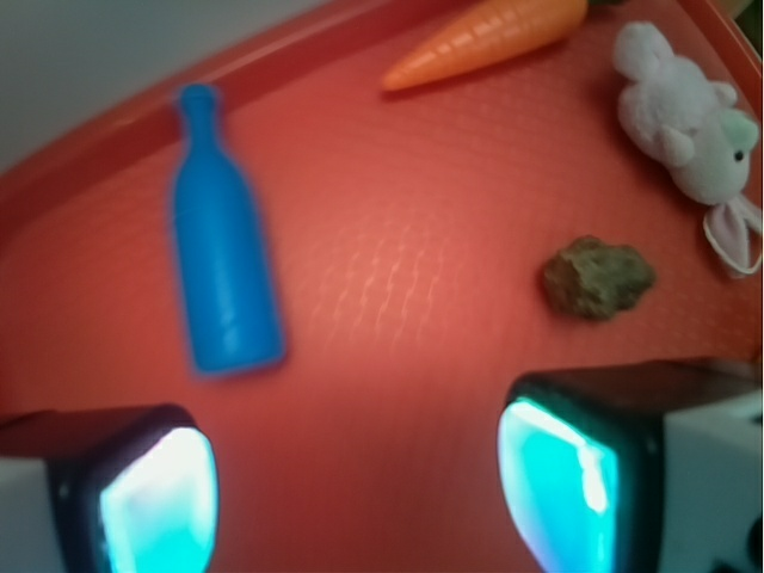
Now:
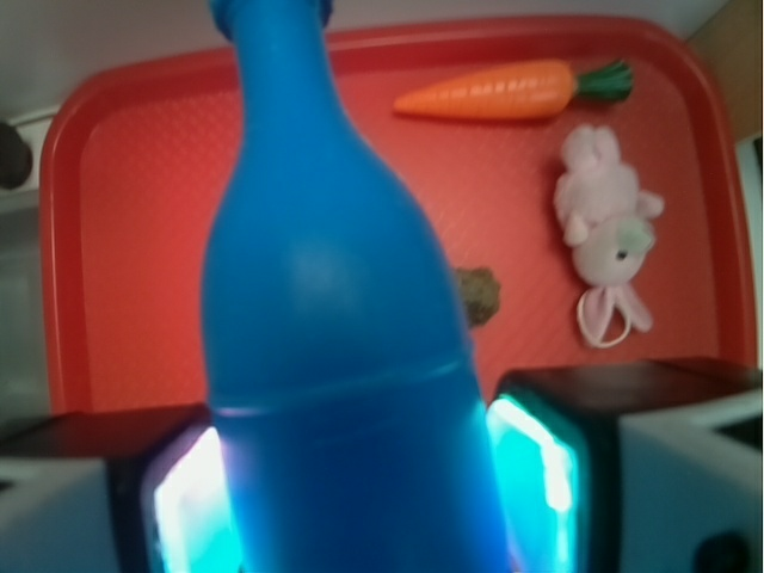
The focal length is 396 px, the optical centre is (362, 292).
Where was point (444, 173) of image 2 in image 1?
[480, 144]
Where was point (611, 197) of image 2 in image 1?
[696, 94]
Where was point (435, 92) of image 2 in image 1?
[431, 48]
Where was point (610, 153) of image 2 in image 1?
[665, 48]
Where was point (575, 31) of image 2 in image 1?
out of view
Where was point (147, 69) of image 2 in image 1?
[35, 160]
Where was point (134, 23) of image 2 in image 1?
out of view
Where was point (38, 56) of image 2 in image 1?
out of view
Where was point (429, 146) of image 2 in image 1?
[446, 119]
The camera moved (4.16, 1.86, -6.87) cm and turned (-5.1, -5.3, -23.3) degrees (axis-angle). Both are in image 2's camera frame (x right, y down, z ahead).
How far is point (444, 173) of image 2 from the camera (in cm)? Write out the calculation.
In image 1: (480, 144)
Lens distortion: small
Corrected for the turn = (480, 144) rotated by (5.1, 5.3, 23.3) degrees = (586, 168)
Parallax in x = 586 - 444 = 142 px
Pixels from centre = 586 - 362 = 224 px
Depth = (focal length * move right - pixels from centre * move ahead) / parallax = (396 * 4.16 - 224 * (-6.87)) / 142 = (1647.36 - (-1538.88)) / 142 = 3186.24 / 142 = 22.4 cm
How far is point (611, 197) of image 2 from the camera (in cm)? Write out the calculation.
In image 1: (696, 94)
Lens distortion: too large to triangulate
Depth by eye: about 18.9 cm
